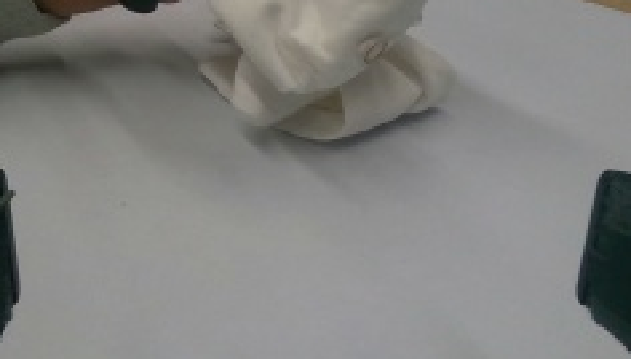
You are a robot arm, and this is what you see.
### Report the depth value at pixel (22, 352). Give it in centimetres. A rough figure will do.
18 cm

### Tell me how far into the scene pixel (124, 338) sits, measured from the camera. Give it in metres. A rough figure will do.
0.18 m

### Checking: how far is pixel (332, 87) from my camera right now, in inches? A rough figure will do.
10 in

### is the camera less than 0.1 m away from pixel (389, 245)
no

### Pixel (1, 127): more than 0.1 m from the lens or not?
yes

